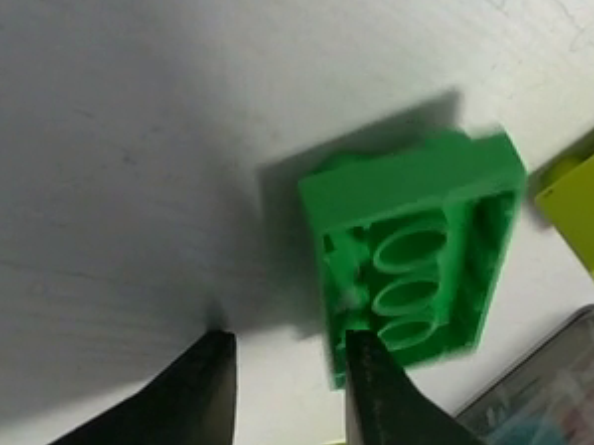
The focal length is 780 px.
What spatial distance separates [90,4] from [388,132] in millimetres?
54

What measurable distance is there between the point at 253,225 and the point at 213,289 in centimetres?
1.6

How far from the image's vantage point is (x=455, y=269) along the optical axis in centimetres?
14.1

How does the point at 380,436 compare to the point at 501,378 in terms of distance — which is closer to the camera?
the point at 380,436

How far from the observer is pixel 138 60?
0.088 meters

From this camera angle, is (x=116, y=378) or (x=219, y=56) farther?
(x=116, y=378)

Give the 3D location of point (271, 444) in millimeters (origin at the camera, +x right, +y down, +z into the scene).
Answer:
(-7, 60, 210)

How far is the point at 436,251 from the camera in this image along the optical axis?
125mm

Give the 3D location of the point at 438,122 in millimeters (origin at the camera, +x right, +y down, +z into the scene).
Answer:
(22, -16, 124)

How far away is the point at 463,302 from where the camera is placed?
0.151m

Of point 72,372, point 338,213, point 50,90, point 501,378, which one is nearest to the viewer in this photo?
point 50,90

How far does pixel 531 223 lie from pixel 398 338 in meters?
0.043

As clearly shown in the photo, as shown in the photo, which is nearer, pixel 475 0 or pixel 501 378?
pixel 475 0

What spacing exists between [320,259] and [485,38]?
1.56 inches

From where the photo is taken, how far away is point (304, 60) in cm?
10.0

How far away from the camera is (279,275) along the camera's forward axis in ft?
0.458

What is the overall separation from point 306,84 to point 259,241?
33 millimetres

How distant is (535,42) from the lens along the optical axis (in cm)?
11.9

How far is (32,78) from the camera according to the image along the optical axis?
0.275ft

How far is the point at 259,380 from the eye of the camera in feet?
0.567

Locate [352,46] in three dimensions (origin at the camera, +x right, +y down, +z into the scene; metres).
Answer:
(0.007, -0.023, 0.102)

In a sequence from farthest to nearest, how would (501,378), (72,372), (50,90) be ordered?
(501,378) → (72,372) → (50,90)
